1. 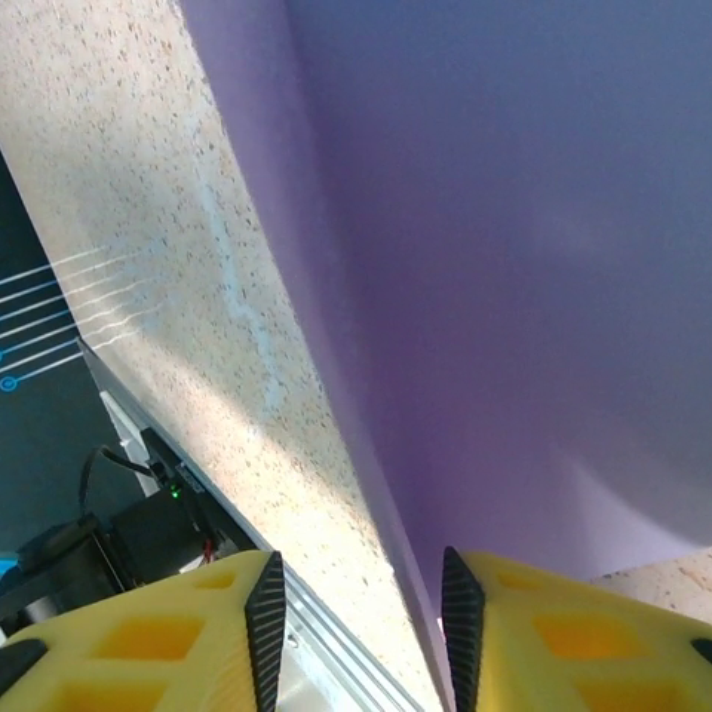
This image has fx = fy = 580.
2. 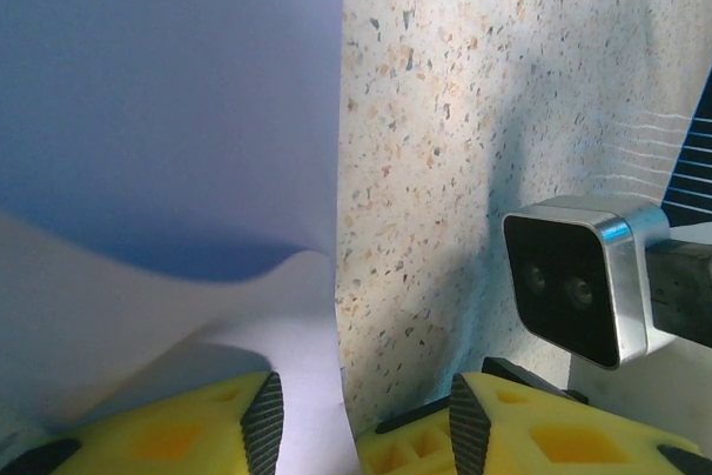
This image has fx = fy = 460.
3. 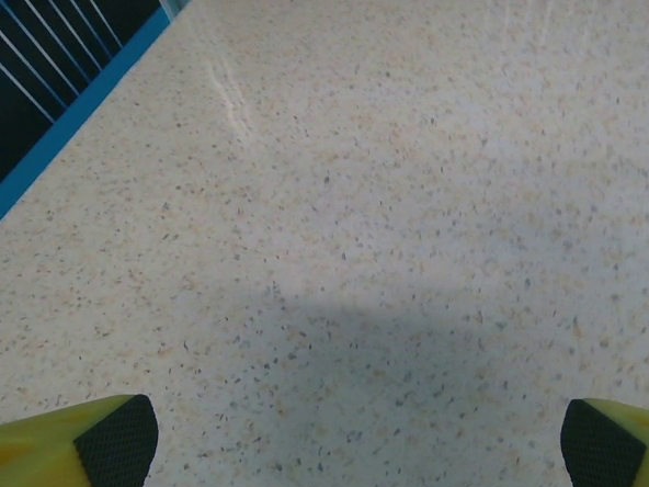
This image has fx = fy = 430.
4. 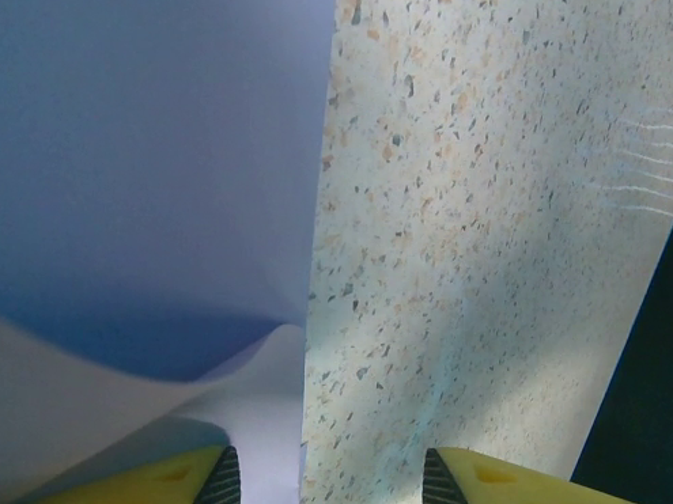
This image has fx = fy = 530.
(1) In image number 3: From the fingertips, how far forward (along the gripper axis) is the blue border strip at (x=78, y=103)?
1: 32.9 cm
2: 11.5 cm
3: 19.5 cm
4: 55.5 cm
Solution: 1
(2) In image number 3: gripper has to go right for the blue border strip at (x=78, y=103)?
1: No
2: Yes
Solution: 1
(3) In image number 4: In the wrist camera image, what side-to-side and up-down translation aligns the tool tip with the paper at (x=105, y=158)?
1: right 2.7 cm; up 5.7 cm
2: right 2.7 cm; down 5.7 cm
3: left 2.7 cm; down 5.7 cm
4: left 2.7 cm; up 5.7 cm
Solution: 4
